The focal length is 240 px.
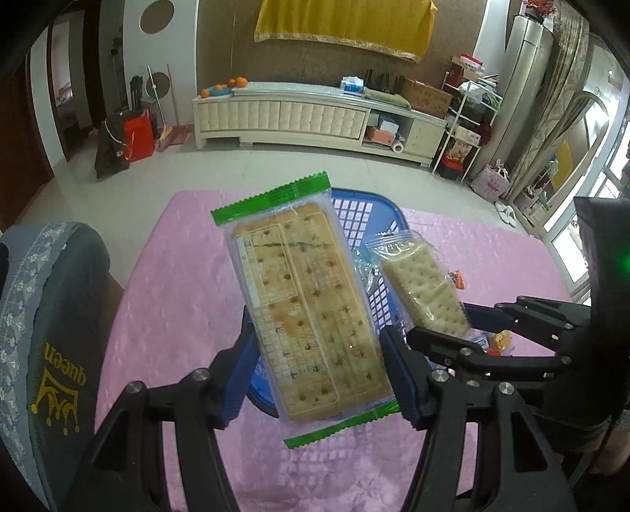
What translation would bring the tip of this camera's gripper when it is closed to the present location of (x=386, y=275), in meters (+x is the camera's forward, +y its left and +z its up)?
(0.025, -0.045, 0.028)

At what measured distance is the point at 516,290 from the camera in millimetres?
423

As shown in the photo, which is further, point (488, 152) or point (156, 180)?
point (488, 152)

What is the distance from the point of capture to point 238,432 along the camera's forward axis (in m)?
0.224

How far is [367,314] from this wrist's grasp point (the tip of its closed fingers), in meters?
0.031

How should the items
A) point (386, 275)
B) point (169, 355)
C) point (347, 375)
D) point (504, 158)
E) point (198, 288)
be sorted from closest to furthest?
point (347, 375)
point (386, 275)
point (169, 355)
point (198, 288)
point (504, 158)

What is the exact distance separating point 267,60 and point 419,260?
1830mm

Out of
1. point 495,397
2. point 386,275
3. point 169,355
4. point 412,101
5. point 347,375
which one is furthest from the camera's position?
point 412,101

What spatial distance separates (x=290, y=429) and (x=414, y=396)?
0.221 feet

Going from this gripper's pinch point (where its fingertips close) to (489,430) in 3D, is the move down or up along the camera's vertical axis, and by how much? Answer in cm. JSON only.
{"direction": "down", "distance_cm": 2.1}

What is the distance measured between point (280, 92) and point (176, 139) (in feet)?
3.055

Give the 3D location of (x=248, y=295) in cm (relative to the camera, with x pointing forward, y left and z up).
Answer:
(11.1, 3.4, -1.4)

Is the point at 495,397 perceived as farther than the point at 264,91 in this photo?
No

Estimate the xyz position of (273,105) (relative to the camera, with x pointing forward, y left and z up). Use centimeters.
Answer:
(121.9, 27.9, 97.2)

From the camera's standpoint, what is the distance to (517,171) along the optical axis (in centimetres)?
139.8

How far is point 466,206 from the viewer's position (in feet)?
4.710

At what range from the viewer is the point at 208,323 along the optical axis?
302mm

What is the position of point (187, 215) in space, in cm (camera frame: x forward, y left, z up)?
(41.7, 25.8, 9.7)

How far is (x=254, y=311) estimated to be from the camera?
0.355 feet

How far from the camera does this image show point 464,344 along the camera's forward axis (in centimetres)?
11.2

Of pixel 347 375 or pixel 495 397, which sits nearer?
pixel 495 397

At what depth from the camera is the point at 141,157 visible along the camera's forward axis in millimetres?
1269

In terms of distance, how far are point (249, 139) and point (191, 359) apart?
1503 millimetres

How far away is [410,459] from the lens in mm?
219

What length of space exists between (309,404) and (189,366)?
0.240m

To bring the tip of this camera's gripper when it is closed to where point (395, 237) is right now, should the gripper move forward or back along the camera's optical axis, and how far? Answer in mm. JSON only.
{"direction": "forward", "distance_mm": 36}

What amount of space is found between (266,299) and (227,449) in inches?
9.35
